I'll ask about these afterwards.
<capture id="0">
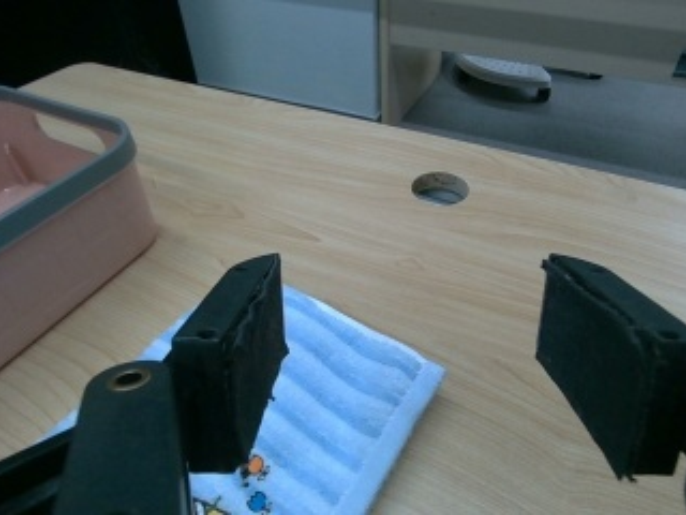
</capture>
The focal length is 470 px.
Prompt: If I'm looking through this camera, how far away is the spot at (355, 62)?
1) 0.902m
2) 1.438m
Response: 2)

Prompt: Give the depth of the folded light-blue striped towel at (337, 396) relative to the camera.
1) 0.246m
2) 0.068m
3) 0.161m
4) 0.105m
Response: 1)

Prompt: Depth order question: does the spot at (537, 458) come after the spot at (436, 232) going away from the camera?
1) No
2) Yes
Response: 1)

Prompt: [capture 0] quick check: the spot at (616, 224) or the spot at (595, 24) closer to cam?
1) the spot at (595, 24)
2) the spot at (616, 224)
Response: 2)

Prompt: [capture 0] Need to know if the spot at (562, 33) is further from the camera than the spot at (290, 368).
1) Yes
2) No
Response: 1)

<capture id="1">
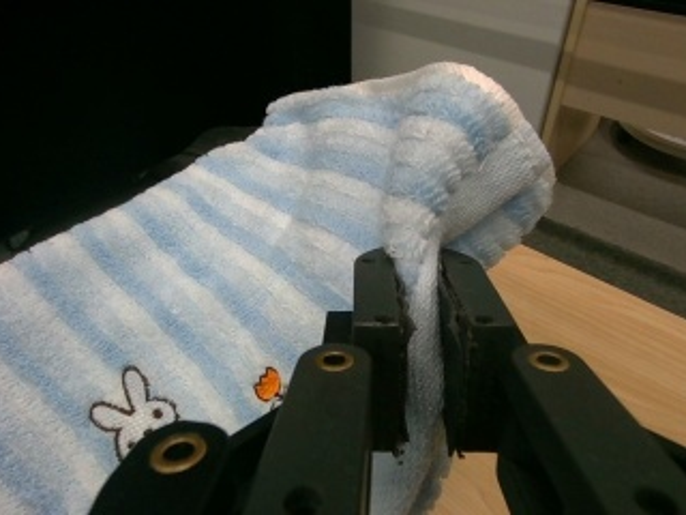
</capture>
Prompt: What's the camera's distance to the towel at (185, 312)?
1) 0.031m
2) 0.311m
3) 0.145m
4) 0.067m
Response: 3)

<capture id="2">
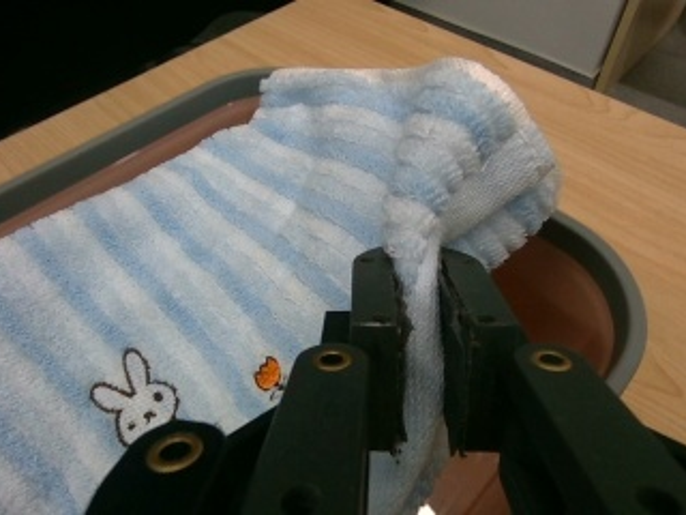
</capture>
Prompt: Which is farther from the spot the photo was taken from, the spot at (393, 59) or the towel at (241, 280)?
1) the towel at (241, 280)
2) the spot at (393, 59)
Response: 2)

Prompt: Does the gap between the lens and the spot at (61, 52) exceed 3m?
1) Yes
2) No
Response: 2)

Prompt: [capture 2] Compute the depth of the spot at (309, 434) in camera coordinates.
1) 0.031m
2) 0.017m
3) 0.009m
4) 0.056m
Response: 4)

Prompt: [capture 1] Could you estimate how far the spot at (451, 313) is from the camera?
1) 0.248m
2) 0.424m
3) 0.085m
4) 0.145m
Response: 3)

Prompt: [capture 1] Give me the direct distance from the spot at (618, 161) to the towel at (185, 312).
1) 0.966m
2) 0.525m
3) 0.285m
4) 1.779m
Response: 4)

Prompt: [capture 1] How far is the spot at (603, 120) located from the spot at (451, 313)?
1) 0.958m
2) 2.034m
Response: 2)

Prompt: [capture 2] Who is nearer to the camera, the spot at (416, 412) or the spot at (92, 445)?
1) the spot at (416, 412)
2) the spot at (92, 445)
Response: 1)

